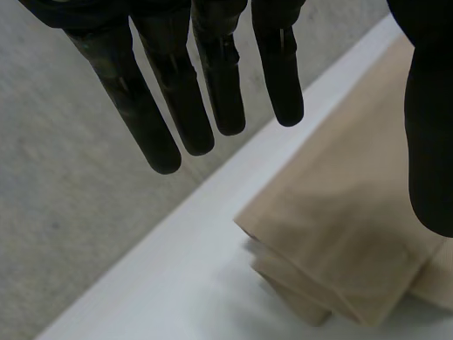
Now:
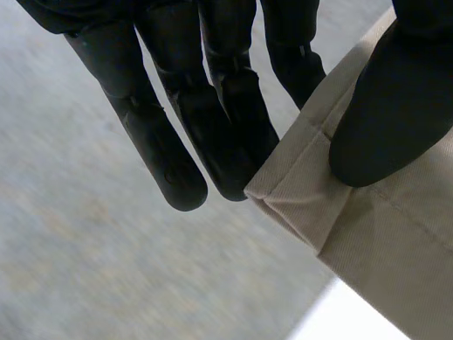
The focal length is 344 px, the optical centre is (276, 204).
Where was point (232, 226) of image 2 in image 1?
[40, 117]
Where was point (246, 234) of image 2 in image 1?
[61, 132]
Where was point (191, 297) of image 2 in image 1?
out of view
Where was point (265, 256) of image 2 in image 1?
[87, 164]
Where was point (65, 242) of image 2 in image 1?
out of view
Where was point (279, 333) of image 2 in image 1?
[97, 262]
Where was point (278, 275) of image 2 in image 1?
[103, 191]
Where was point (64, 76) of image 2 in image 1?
out of view
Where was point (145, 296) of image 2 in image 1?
out of view
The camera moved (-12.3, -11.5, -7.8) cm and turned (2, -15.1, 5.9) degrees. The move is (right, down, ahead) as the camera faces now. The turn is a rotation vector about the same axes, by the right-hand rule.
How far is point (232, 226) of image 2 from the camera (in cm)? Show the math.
Match in image 1: (40, 117)
Lens distortion: small
With the camera's turn undone = (40, 117) rotated by (-2, 15.1, -5.9) degrees = (150, 157)
Shift in x = 150 - 232 = -82 px
Pixels from centre = 150 - 276 = -126 px
Depth = (focal length × move right - pixels from centre × move ahead) / shift = (344 × (-12.3) - (-126) × (-7.8)) / (-82) = (-4231.2 - 982.8) / (-82) = -5214 / (-82) = 63.6 cm
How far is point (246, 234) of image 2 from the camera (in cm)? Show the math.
Match in image 1: (61, 132)
Lens distortion: small
With the camera's turn undone = (61, 132) rotated by (-2, 15.1, -5.9) degrees = (167, 167)
Shift in x = 167 - 246 = -79 px
Pixels from centre = 167 - 276 = -109 px
Depth = (focal length × move right - pixels from centre × move ahead) / shift = (344 × (-12.3) - (-109) × (-7.8)) / (-79) = (-4231.2 - 850.2) / (-79) = -5081.4 / (-79) = 64.3 cm
